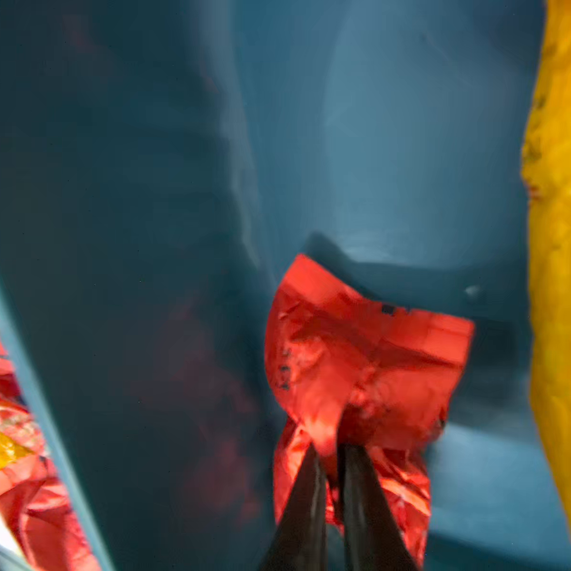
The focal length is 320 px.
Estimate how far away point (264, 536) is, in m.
0.118
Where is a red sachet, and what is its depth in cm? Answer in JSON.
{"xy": [366, 361], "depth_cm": 8.3}
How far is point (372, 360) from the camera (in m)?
0.083
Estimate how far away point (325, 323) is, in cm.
9.2
